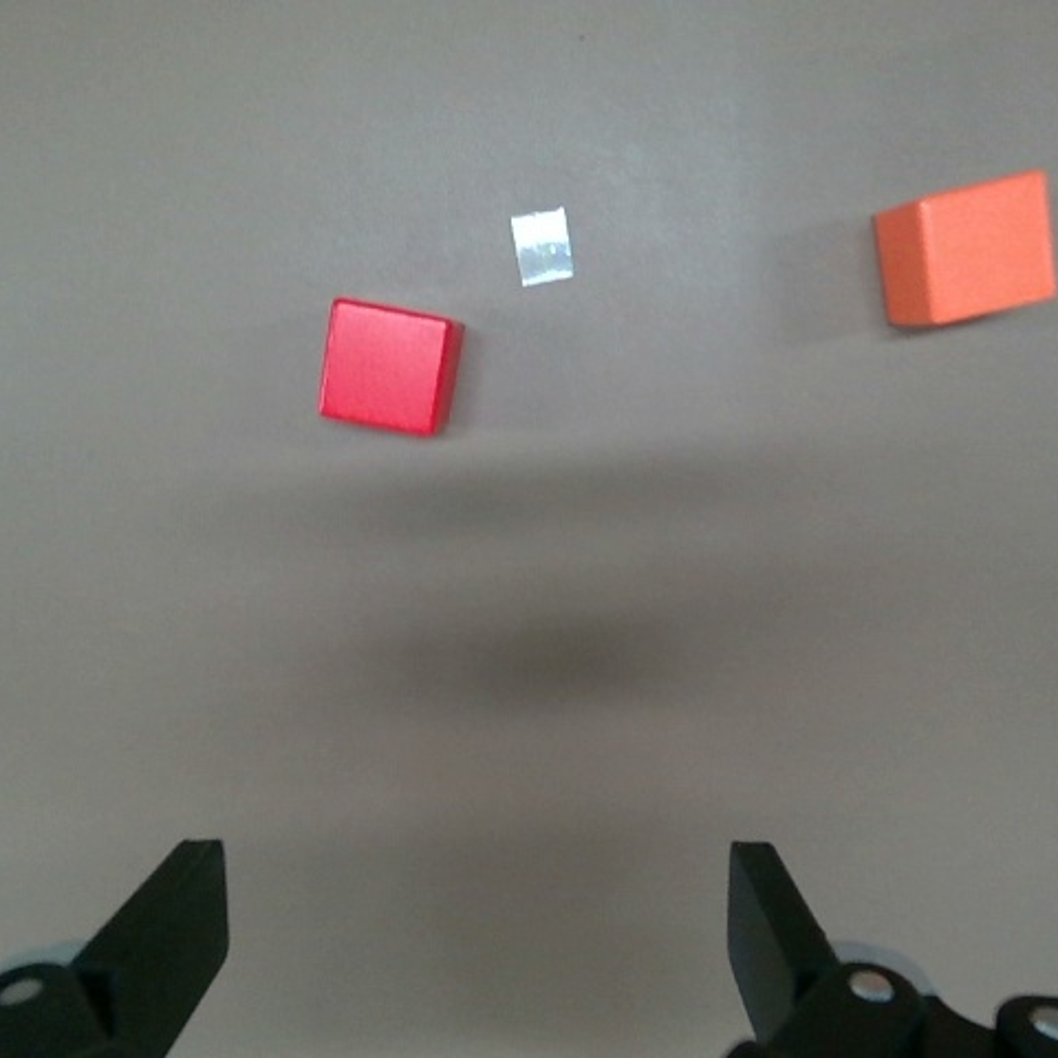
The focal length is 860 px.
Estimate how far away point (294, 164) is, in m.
0.376
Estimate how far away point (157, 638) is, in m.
0.426
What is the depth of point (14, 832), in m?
0.450
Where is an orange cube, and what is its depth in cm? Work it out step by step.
Pixel: (964, 252)
Edge pixels: (953, 191), (982, 313)
Size in the image = sqrt((982 - 953)**2 + (313 - 191)**2) = 125 px
Actual size ~ 4.9 cm
Distance = focal length * actual size / size in the image = 860 * 4.9 / 125 = 33.7 cm
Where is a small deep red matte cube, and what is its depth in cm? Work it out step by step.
Pixel: (391, 358)
Edge pixels: (379, 425), (399, 310)
Size in the image = sqrt((399 - 379)**2 + (425 - 310)**2) = 117 px
Actual size ~ 4.7 cm
Distance = focal length * actual size / size in the image = 860 * 4.7 / 117 = 34.5 cm
